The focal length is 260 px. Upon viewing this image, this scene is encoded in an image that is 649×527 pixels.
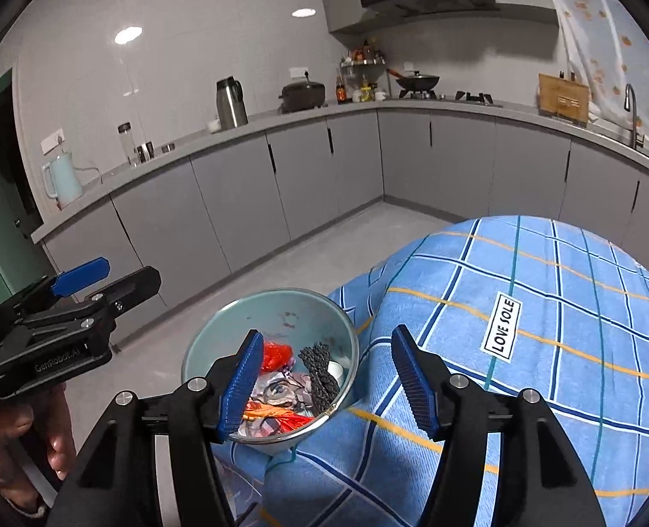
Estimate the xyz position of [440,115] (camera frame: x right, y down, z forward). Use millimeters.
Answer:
(666, -856, 1246)

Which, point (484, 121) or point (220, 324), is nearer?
point (220, 324)

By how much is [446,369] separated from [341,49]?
8.333 feet

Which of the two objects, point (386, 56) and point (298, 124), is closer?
point (298, 124)

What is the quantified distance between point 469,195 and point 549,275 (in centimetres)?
129.2

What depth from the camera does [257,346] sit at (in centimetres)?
11.0

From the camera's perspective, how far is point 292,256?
1.55 m

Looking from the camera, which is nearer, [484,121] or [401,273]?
[401,273]

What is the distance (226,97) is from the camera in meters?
0.98

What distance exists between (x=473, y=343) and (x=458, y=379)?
19.4 centimetres

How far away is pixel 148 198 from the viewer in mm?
922

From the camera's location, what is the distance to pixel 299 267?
145.0 centimetres

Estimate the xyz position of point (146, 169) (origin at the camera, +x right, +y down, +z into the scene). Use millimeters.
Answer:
(-733, -390, 858)

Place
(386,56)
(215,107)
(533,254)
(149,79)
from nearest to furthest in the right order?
1. (533,254)
2. (149,79)
3. (215,107)
4. (386,56)

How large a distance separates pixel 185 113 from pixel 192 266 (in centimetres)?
99.3

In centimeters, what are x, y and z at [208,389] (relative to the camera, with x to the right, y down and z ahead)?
(-3.7, 4.0, 7.2)

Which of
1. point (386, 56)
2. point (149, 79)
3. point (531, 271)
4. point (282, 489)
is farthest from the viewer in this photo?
point (386, 56)

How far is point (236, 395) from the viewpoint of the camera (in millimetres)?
78

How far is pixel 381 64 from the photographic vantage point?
5.803 ft

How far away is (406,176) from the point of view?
168.0cm

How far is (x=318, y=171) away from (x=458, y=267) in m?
1.28

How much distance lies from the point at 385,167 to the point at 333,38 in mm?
1302

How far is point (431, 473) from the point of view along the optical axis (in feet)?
0.45
